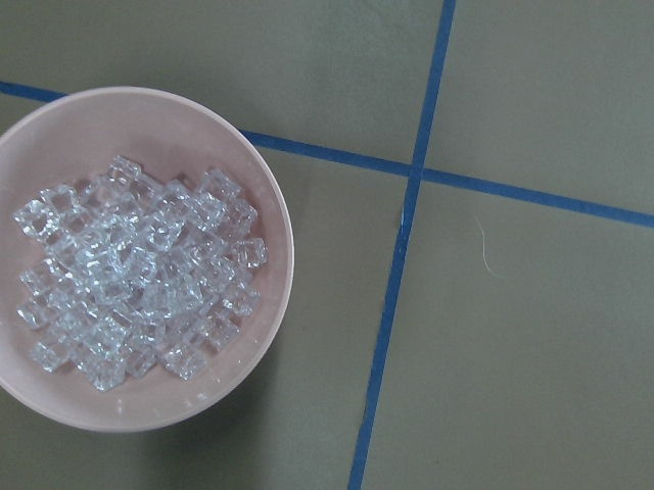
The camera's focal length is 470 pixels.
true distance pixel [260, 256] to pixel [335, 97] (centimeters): 14
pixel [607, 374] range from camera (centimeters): 38
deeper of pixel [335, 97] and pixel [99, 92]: pixel [335, 97]
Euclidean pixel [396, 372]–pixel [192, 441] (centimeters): 17
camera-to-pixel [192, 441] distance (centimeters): 37
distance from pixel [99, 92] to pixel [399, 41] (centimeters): 23
